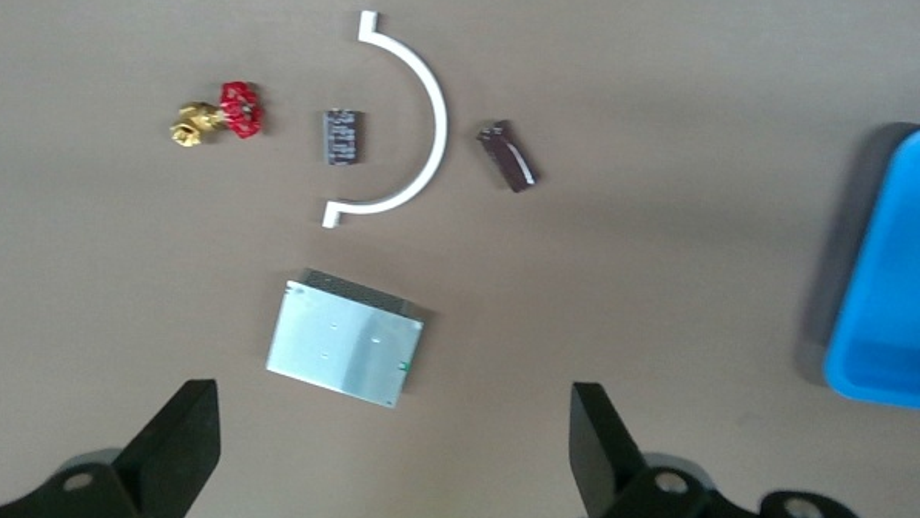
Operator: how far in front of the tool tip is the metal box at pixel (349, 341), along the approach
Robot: Roughly 39.3 cm ahead of the tips.
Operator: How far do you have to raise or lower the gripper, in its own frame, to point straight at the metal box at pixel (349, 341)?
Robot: The gripper should go 11.6 cm down.
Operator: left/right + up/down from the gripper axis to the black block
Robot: Shift 6.8 cm left and 7.7 cm up.
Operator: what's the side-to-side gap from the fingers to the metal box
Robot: For the metal box: 6.9 cm left.
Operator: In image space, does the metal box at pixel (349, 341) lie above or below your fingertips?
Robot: In the image, the metal box at pixel (349, 341) is above the fingertips.
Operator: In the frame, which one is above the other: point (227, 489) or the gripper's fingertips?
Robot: In the frame, the gripper's fingertips are above point (227, 489).
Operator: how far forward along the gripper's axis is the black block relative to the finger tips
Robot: 37.8 cm from the fingertips.
